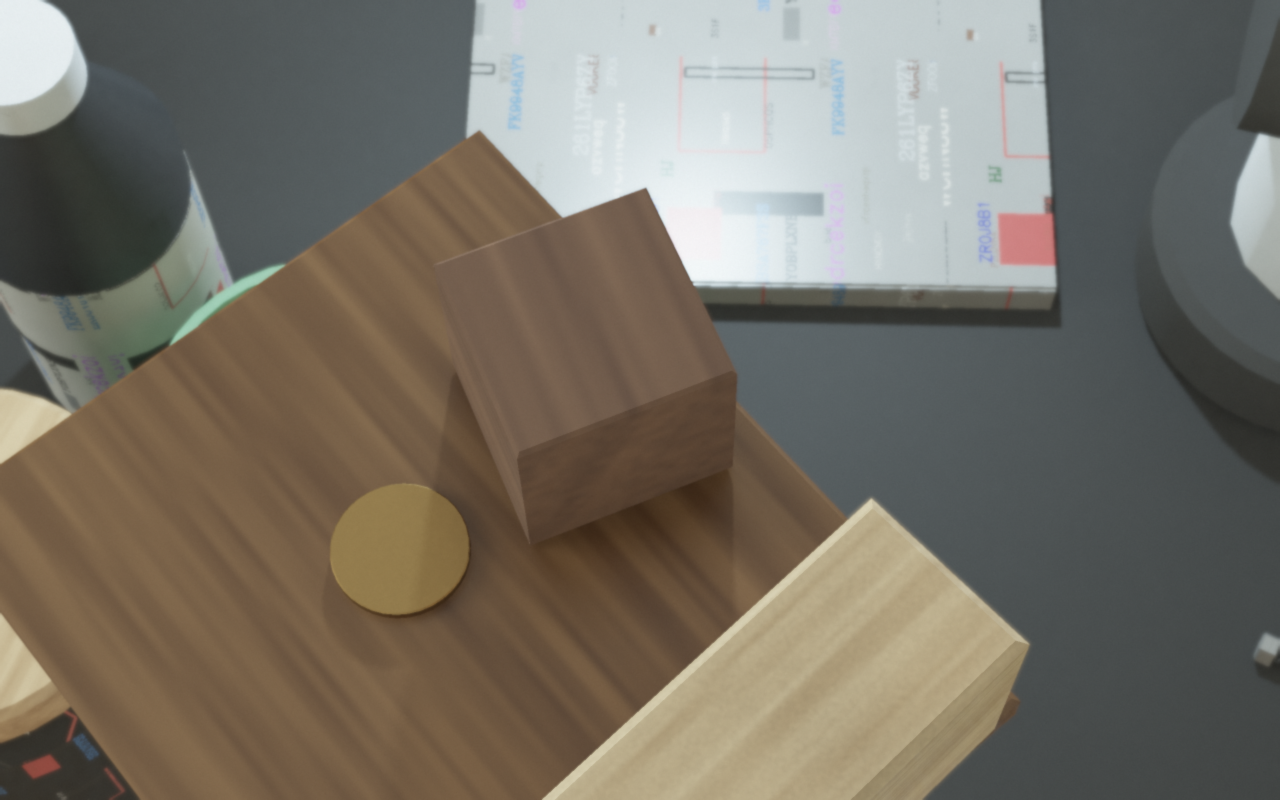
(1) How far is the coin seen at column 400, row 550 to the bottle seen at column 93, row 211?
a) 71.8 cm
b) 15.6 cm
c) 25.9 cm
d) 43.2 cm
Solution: c
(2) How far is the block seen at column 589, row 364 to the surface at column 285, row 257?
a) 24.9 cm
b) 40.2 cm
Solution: b
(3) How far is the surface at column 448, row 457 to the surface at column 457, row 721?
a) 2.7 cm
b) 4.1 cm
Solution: b
